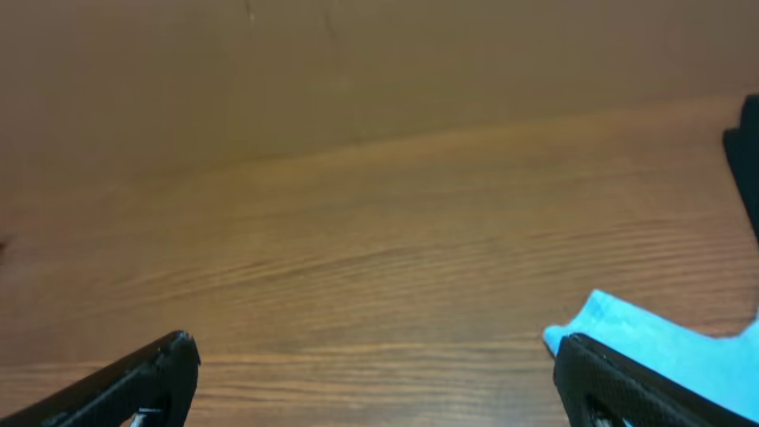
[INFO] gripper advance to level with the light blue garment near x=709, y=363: 13 centimeters.
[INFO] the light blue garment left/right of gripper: Right.
